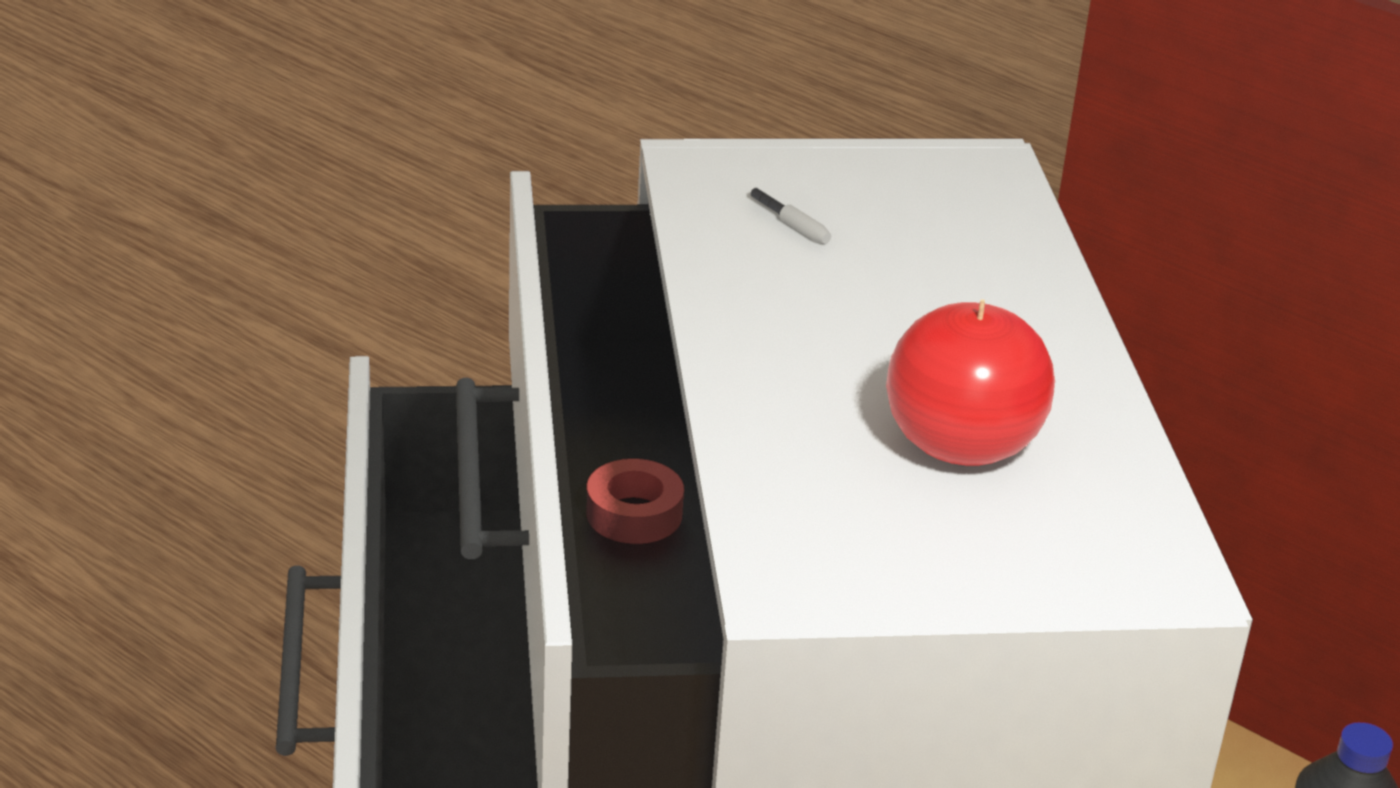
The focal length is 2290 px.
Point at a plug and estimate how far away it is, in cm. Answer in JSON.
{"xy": [794, 217], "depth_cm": 132.1}
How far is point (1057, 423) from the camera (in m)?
1.178
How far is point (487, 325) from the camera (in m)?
3.390
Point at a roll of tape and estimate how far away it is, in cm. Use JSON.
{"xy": [634, 516], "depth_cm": 127.7}
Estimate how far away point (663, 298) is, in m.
1.444
